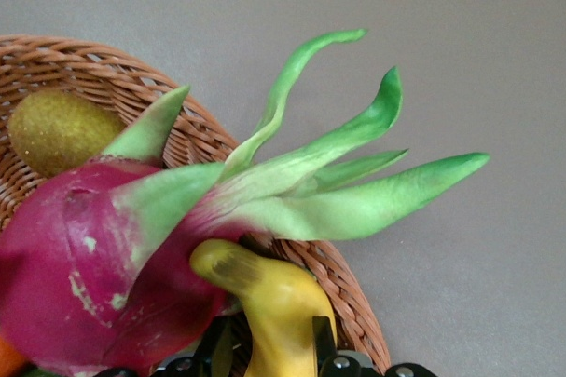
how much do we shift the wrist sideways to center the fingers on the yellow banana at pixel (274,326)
Right: 2 mm
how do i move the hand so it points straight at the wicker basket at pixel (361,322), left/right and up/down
Right: 43 mm / up: 10 mm
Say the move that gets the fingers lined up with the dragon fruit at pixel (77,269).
Left: 71 mm / up: 46 mm
